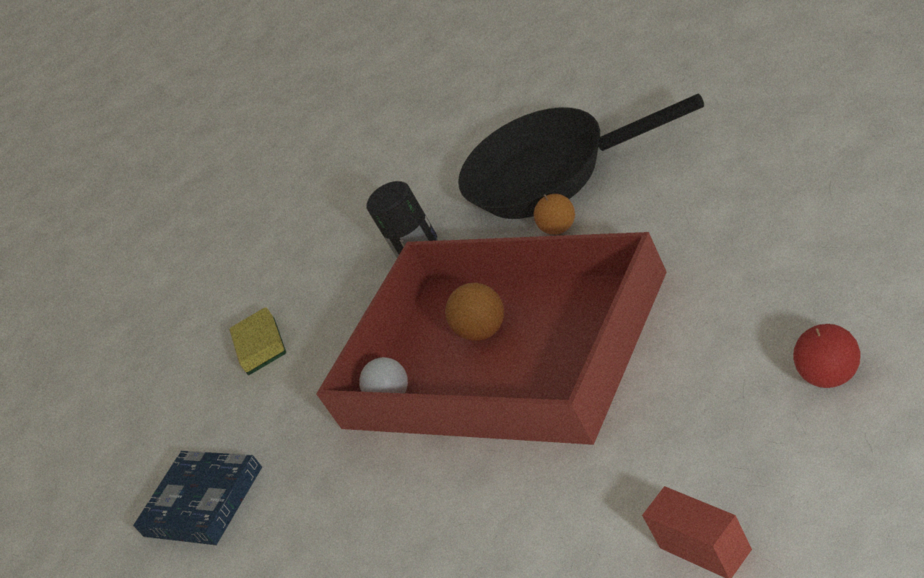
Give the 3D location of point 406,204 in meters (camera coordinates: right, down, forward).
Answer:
(-0.084, -0.129, 1.991)

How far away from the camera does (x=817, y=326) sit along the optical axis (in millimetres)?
1492

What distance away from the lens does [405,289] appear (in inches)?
76.36

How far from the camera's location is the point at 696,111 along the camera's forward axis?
201.8cm

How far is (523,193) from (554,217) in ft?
0.514

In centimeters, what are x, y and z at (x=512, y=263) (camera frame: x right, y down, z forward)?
(7.3, -3.7, 188.1)

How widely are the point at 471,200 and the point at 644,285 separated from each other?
0.405 m

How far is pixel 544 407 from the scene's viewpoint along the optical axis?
158.2 centimetres

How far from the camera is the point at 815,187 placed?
5.810 feet

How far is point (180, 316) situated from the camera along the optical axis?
2225mm

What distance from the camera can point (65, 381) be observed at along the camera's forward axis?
2.229 metres

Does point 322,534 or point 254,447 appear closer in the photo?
point 322,534

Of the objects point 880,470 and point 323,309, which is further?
point 323,309

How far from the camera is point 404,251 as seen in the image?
76.45 inches

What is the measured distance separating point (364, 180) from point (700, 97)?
64.8 centimetres

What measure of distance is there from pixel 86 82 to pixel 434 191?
4.582ft

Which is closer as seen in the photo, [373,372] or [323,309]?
[373,372]
